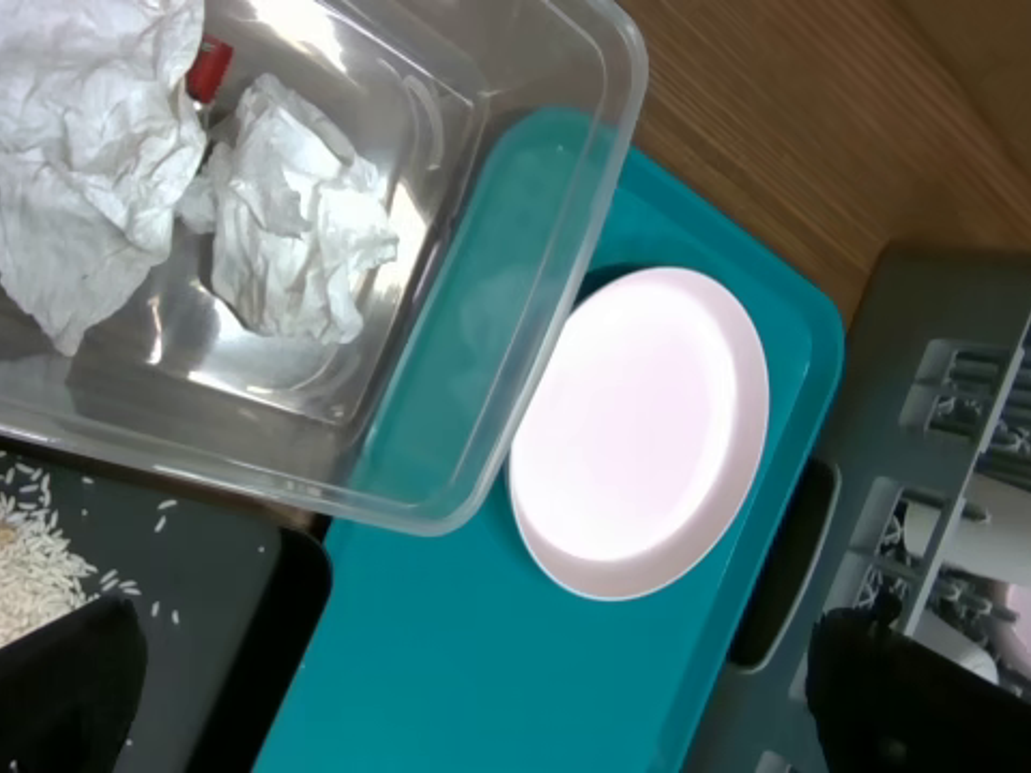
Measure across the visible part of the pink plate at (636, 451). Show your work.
Actual size: about 19.0 cm
Edge pixels: (573, 592), (713, 282)
Apparent size = sqrt((713 - 573)^2 + (592 - 282)^2) = 340 px
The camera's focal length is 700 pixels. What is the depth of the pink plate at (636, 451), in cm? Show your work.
Distance from the camera = focal length * actual size / apparent size = 700 * 19.0 / 340 = 39.1 cm
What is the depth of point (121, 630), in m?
0.090
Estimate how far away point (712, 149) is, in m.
0.402
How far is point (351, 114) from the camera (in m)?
0.291
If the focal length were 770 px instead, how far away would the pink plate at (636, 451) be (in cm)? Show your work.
Distance from the camera = focal length * actual size / apparent size = 770 * 19.0 / 340 = 43.0 cm
